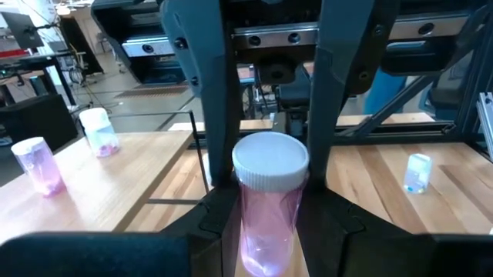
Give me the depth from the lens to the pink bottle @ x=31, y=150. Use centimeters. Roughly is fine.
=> About 25 cm
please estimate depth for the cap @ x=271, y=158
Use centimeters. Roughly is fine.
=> About 9 cm
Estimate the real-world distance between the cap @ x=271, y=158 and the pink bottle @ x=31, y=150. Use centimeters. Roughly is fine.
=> About 28 cm
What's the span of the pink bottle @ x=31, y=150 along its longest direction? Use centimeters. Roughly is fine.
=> About 7 cm
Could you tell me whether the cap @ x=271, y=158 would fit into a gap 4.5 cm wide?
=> Yes
